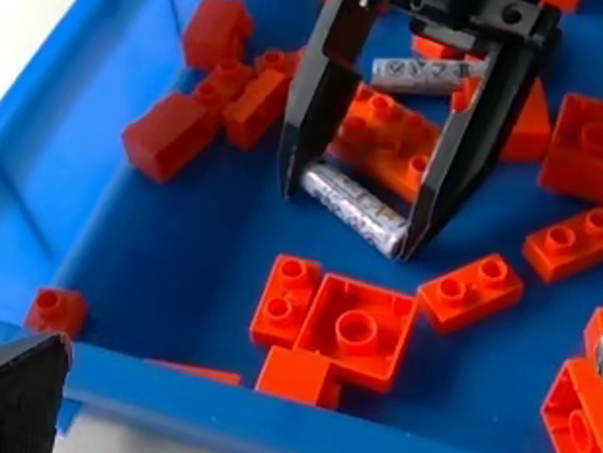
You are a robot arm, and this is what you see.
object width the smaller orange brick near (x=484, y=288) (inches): 0.6
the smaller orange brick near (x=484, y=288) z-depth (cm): 22.7
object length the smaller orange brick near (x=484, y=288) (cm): 3.1
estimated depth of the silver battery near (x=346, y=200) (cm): 24.6
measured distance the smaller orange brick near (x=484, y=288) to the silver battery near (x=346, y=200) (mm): 52
